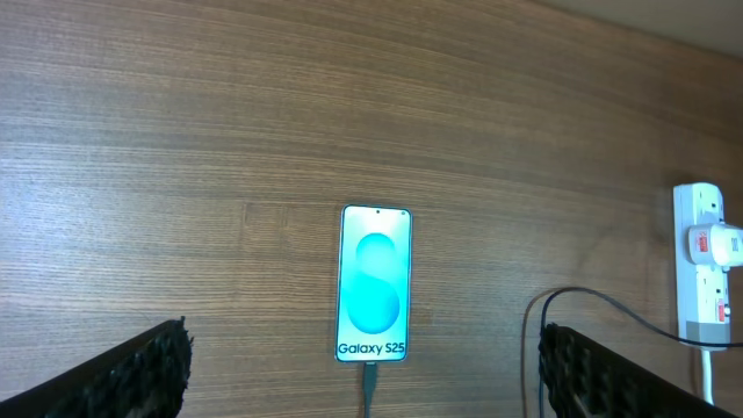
Determine the axial distance between the fingertips and the phone @ [373, 317].

~20.4 cm.

How far sideways must you move the gripper to be aligned with the phone @ [373, 317]?

Right 0.1 cm.

